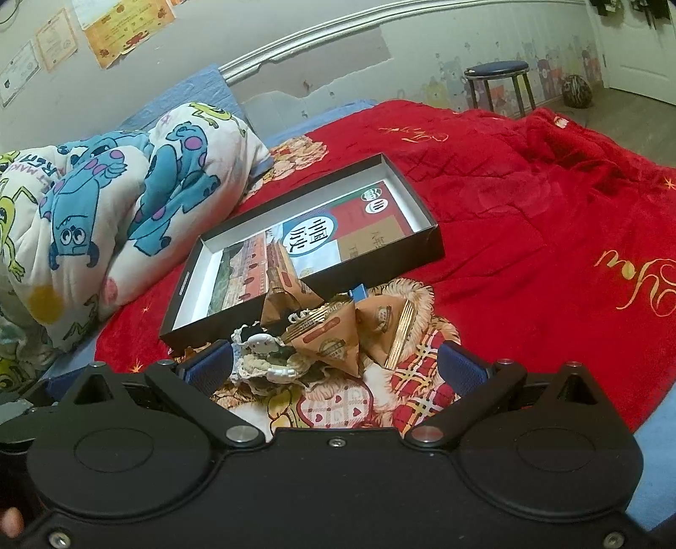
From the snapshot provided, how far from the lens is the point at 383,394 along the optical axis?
8.16 inches

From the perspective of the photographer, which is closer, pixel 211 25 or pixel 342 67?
pixel 211 25

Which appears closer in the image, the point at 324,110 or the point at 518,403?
the point at 518,403

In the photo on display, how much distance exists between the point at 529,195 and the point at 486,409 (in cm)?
29.7

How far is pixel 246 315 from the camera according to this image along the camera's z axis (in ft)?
0.98

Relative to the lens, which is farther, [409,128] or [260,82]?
[260,82]

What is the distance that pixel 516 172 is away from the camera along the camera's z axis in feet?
1.08

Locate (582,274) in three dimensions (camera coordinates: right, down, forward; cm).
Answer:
(18.7, 0.6, 18.6)

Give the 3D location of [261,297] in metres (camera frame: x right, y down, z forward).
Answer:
(-0.069, 0.029, 0.287)

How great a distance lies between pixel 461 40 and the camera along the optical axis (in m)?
1.22

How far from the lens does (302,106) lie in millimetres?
1210

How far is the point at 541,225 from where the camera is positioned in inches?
9.74

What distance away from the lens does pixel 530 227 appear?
254 mm

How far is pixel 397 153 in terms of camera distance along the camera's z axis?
1.550 feet

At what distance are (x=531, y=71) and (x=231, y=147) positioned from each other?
1902 mm

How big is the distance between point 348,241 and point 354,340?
0.542 ft

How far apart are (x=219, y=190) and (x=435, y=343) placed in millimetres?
478
